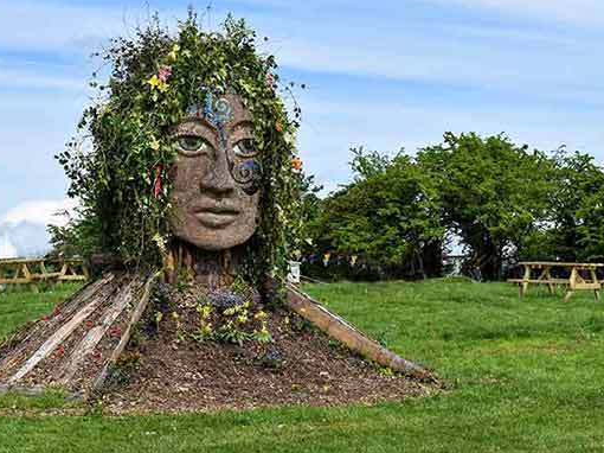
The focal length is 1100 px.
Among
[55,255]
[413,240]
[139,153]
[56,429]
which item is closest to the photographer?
[56,429]

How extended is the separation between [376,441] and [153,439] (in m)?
1.75

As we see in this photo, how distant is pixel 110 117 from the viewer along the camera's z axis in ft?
38.6

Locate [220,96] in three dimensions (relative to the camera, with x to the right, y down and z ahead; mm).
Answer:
(-865, -1383, 11733)

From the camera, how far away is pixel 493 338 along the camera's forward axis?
16.6m

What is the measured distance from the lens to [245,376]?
10859 millimetres

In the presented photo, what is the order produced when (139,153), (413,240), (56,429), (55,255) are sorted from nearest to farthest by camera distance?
(56,429), (139,153), (55,255), (413,240)

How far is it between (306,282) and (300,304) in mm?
17946

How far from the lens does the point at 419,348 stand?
51.1 feet

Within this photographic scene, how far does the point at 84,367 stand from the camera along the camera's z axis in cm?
1063

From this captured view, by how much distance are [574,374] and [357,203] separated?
26.0m

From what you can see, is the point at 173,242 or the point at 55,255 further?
the point at 55,255

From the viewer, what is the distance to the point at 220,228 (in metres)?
11.7

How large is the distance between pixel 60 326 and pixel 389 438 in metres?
4.28

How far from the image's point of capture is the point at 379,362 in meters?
12.0

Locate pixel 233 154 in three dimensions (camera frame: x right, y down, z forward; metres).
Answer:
(-0.73, -0.77, 11.77)

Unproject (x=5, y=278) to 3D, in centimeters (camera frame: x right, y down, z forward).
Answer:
(-710, 123, 2625)

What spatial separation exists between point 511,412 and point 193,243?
3.77 meters

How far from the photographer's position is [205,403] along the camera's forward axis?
10.2 metres

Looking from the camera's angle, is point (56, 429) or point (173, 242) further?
point (173, 242)

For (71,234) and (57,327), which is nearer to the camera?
(57,327)

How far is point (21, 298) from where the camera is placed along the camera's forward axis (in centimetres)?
2177

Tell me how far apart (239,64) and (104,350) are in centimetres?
341
